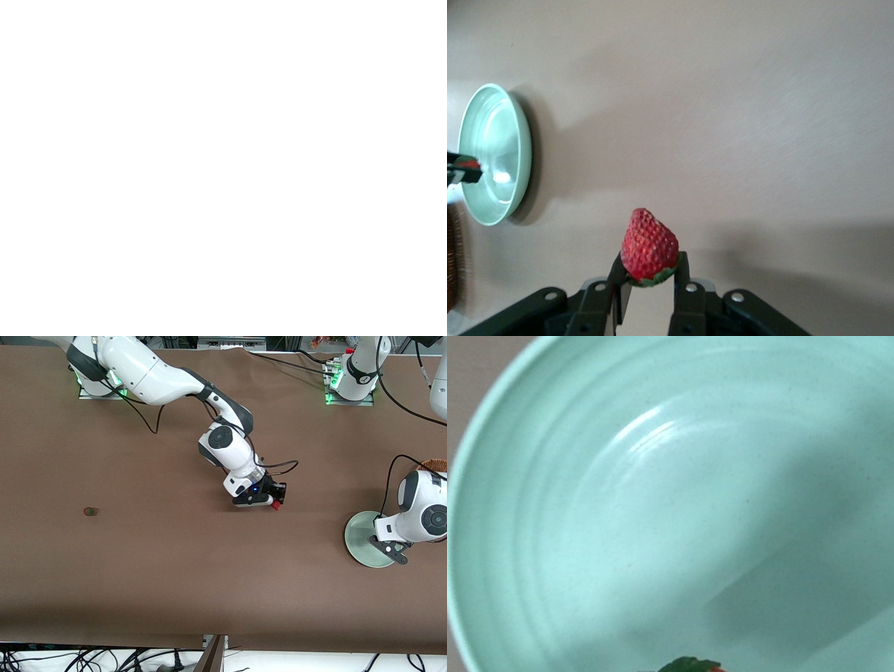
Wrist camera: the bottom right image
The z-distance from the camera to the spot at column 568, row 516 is 7in.
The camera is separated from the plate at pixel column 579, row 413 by 6in.
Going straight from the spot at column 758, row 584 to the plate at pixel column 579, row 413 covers 3in.
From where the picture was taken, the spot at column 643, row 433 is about 6in away.
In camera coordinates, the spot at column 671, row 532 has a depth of 6in.
